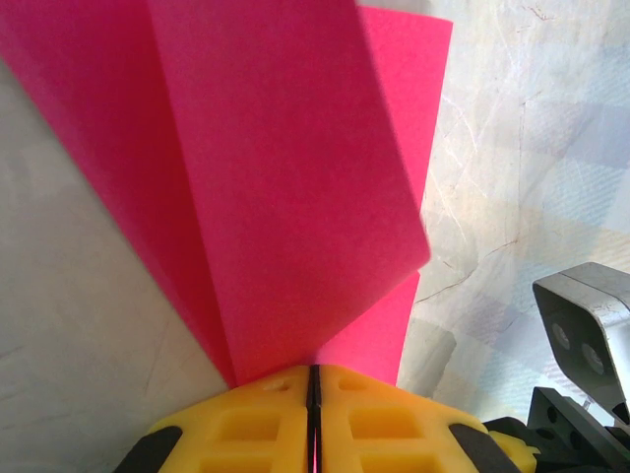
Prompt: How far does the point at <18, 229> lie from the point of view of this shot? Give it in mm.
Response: The depth is 46 mm.

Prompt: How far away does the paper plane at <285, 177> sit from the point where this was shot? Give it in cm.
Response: Roughly 6.7 cm from the viewpoint.

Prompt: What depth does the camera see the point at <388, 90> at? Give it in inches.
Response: Depth: 3.0 in.

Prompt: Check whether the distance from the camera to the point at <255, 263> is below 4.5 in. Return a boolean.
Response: True

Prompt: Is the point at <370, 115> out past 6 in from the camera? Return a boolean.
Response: False

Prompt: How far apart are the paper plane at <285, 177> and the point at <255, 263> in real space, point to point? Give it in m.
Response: Around 0.016 m.

